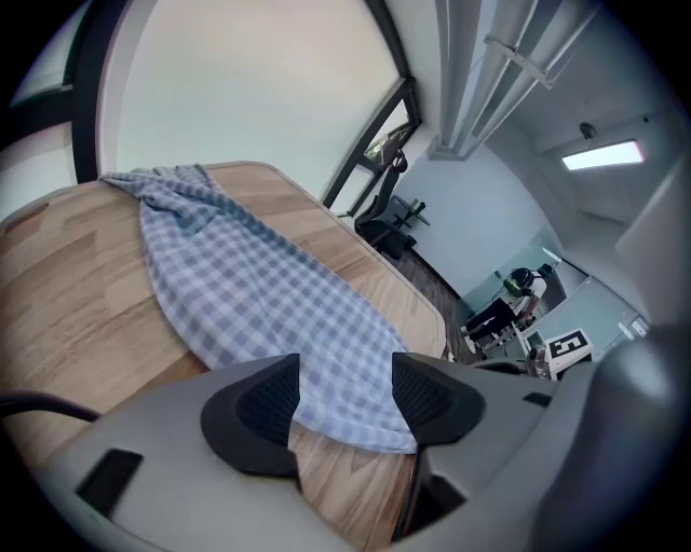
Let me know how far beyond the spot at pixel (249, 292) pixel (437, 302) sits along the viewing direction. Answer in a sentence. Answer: The difference in camera distance, pixel (437, 302) minus the spot at pixel (249, 292), is 2.28 metres.
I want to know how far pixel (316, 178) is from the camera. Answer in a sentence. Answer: The range from the camera to pixel (316, 178) is 1.30 metres.
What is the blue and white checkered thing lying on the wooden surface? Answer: It is a piece of cloth, like a towel.
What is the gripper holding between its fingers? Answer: Nothing, it's open.
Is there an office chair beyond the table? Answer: Yes, there is a black office chair beyond the table.
